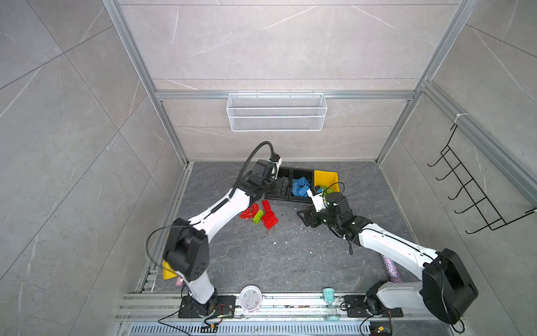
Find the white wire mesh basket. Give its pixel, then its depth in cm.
(258, 111), 91.9 cm
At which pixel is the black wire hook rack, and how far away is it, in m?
(471, 186), 0.706 m
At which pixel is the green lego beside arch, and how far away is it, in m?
(259, 214), 0.971 m
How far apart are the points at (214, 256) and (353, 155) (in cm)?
96.6
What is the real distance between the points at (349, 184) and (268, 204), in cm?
47.0
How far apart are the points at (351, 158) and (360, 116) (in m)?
0.296
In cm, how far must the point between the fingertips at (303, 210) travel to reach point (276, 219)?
17.5
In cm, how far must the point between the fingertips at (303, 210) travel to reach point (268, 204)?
22.8
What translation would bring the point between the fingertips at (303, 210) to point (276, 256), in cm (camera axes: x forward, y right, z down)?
2.2, -11.3, 19.9
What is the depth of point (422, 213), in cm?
94.9
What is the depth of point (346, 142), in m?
1.176
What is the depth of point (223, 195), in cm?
107.9
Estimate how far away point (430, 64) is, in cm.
83.9
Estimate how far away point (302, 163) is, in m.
1.221
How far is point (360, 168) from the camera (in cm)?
119.7
